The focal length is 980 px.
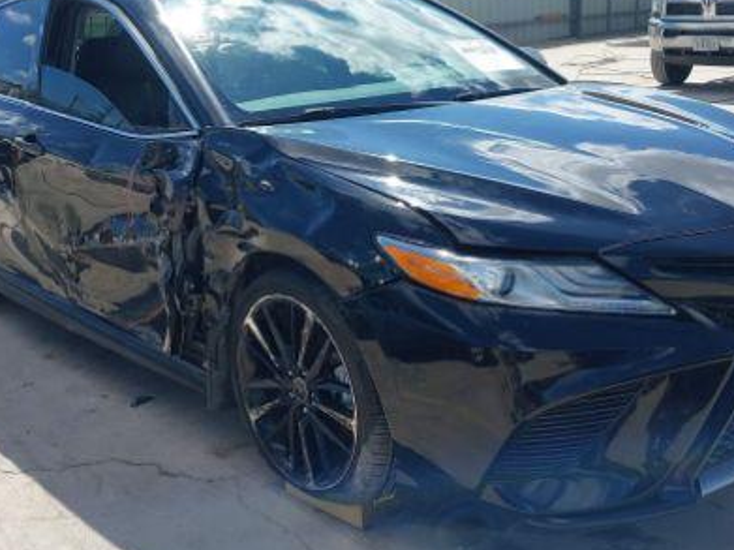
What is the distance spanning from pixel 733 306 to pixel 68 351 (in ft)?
9.95

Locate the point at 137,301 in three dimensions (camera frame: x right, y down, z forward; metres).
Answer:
(-0.79, 0.09, 3.40)

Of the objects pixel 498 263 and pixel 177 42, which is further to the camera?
pixel 177 42

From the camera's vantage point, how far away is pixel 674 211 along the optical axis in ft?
8.18

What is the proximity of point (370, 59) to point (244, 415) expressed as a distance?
1364 millimetres

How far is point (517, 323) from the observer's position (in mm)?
2292

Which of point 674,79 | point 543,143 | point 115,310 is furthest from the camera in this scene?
point 674,79

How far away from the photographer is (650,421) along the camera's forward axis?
2.30 metres

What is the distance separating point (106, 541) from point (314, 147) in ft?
4.36

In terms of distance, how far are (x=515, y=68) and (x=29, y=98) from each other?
1956 mm

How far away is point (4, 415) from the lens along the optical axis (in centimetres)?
381

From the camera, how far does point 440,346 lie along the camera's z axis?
2363 millimetres

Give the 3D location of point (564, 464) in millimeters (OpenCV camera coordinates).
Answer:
(468, 450, 2317)

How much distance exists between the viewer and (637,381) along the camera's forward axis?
7.45ft

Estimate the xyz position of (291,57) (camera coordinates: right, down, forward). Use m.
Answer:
(-0.26, -0.76, 3.39)

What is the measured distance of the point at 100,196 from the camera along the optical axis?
3421 mm

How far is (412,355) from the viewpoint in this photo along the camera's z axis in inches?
95.2

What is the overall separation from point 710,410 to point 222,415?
195 centimetres

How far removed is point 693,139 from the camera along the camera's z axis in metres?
2.99

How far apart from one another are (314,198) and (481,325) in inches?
25.2

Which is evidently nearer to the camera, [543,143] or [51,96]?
[543,143]

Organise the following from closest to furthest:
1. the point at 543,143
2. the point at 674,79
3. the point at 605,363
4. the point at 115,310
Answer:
the point at 605,363, the point at 543,143, the point at 115,310, the point at 674,79
